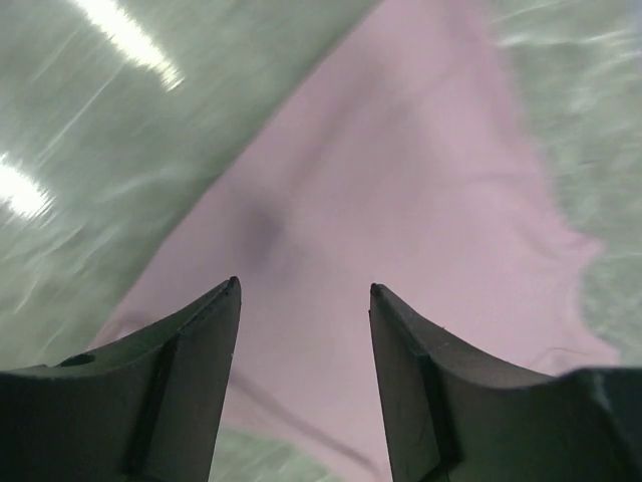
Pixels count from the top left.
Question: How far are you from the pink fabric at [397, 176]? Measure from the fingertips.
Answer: 0.168m away.

